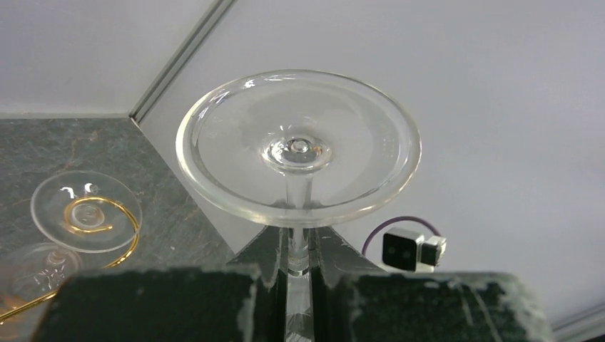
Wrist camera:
Work out which of the spot at pixel [277, 215] and the spot at pixel [539, 183] is closer to the camera. The spot at pixel [277, 215].
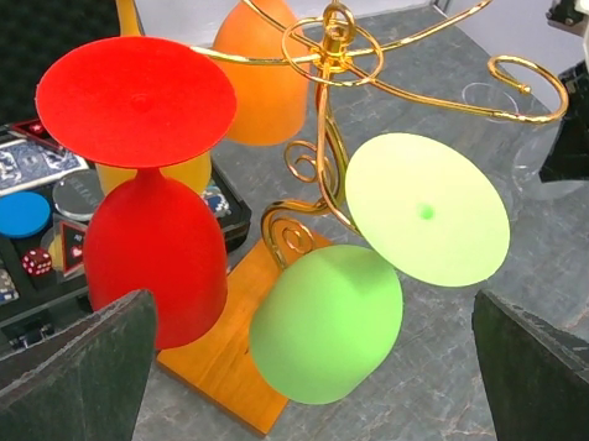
Work out which of the spot at pixel [111, 197] and the spot at pixel [408, 82] is closer to the camera. The spot at pixel [111, 197].
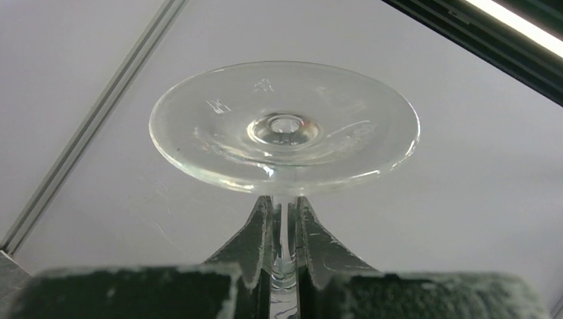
Work out which of the spot at pixel [108, 92] and the spot at pixel [497, 220] is closer to the camera. The spot at pixel [497, 220].
